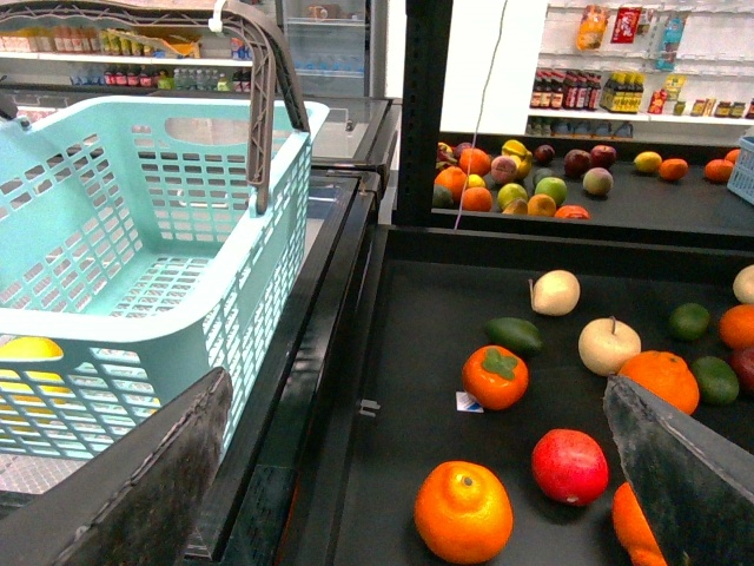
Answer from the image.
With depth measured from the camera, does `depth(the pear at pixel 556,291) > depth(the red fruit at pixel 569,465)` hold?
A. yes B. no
A. yes
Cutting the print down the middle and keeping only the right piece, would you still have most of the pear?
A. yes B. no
A. yes
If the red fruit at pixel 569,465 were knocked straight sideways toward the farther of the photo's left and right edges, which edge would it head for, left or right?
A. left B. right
A. left
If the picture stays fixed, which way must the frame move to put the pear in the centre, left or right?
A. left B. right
B. right
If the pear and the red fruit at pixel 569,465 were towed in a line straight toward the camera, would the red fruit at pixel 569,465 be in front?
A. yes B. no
A. yes
